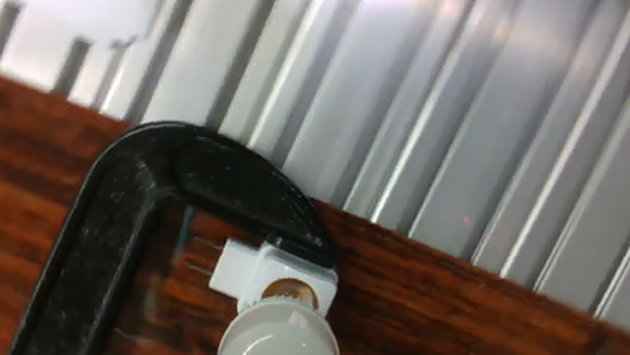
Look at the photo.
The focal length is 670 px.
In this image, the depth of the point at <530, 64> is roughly 375 mm.
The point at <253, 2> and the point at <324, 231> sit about 128 mm from each other.
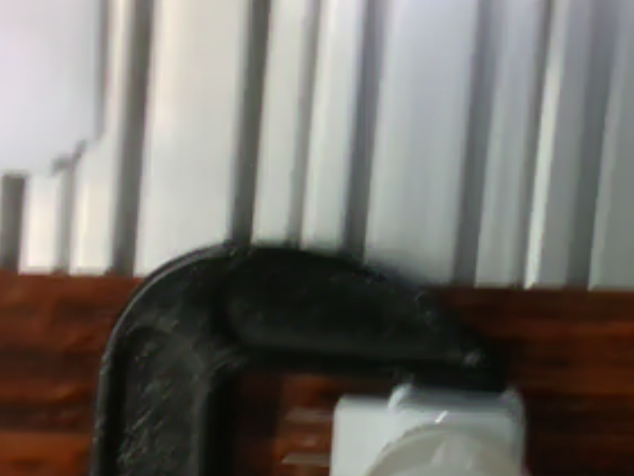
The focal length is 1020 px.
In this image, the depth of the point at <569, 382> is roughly 347 mm.
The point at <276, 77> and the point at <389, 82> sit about 39 mm from each other.
